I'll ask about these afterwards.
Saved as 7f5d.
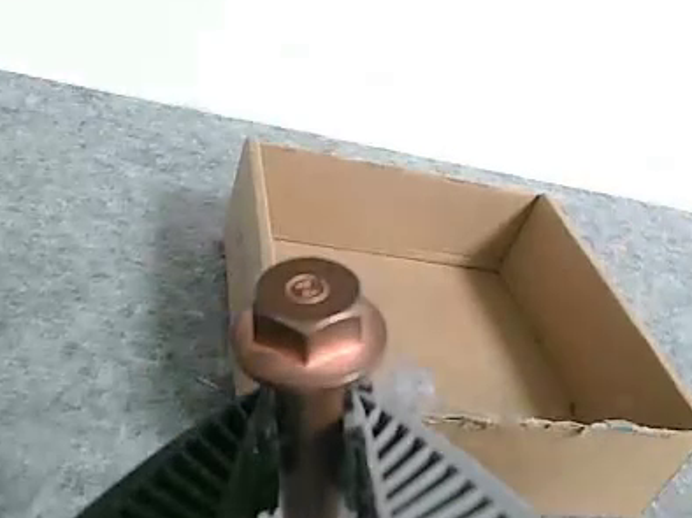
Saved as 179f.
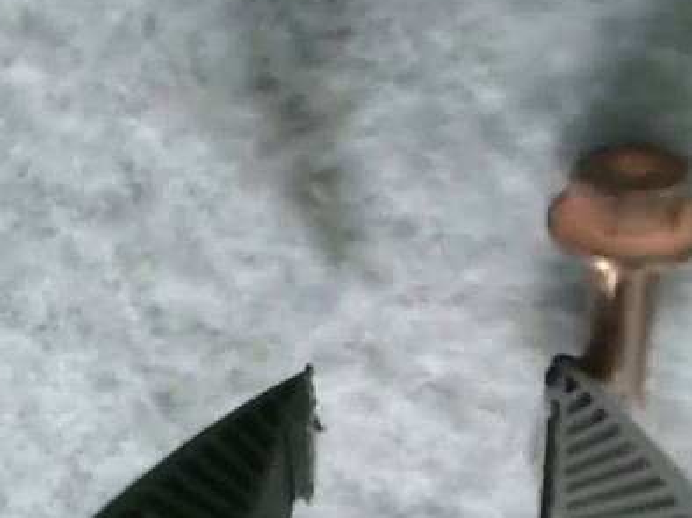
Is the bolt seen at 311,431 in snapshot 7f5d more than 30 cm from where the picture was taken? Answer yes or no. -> No.
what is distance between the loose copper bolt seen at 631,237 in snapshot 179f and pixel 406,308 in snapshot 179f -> About 4.1 cm.
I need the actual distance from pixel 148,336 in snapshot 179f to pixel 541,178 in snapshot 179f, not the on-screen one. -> About 8.0 cm.
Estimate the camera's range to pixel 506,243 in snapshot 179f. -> About 12.9 cm.
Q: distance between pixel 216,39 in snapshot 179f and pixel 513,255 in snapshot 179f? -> About 5.8 cm.
